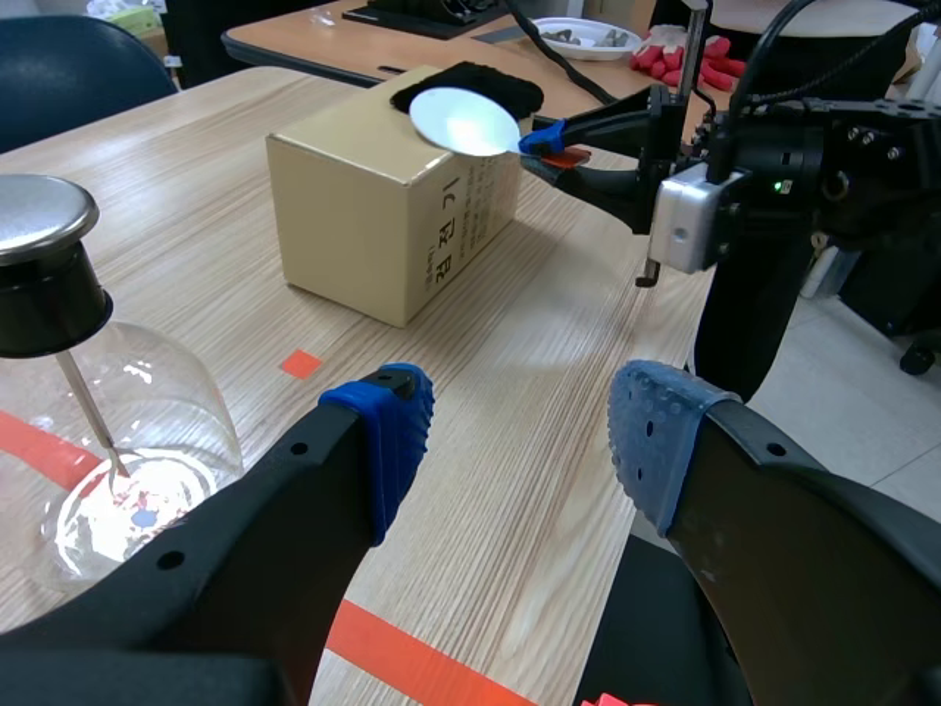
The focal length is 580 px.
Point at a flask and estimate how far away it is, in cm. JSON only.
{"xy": [109, 441], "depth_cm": 18.7}
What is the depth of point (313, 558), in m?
0.099
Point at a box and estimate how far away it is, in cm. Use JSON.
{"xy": [390, 208], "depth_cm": 30.8}
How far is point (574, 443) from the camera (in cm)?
30.4
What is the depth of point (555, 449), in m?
0.300
